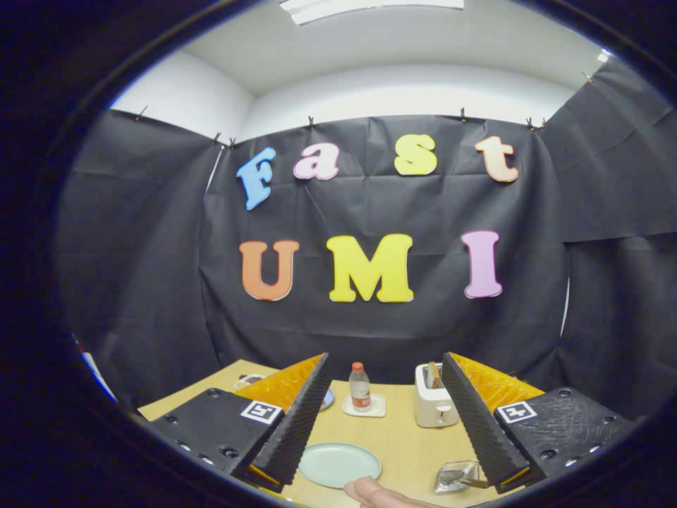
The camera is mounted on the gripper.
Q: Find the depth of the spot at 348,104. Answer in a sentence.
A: In this image, the depth of the spot at 348,104 is roughly 1142 mm.
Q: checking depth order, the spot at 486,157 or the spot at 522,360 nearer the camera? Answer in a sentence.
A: The spot at 486,157 and the spot at 522,360 differ in depth, and the closer of them is the spot at 522,360.
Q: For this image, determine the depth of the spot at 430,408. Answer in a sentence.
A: The camera's distance to the spot at 430,408 comes out to 405 mm.
